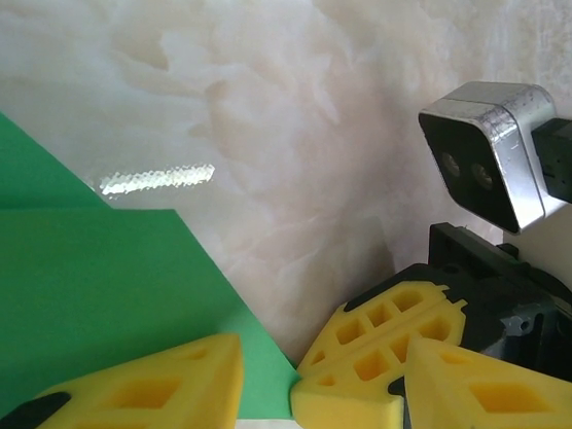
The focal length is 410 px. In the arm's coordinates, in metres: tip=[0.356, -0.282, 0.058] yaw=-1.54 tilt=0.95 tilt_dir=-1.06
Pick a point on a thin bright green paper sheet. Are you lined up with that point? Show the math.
Thin bright green paper sheet: at (106, 286)
Where the gripper would land if lowered straight down: (244, 325)
Offset right in the picture ≈ -0.034 m
Offset up in the picture ≈ 0.018 m
Picture right, in the arm's axes = (cos(yaw), sin(yaw)) = (cos(-1.54), sin(-1.54)) = (0.031, -1.000)
Picture up, in the arm's axes = (-sin(yaw), cos(yaw)) = (1.000, 0.031)
Move = offset right · picture right + offset up · picture up = -0.034 · (0.031, -1.000) + 0.018 · (1.000, 0.031) = (0.017, 0.035) m
Goal = tip + move = (0.356, -0.282) + (0.017, 0.035) = (0.373, -0.247) m
Distance to move = √(0.017² + 0.035²) = 0.039 m
Lined up (within 0.02 m)? 0.039 ≥ 0.02, so no
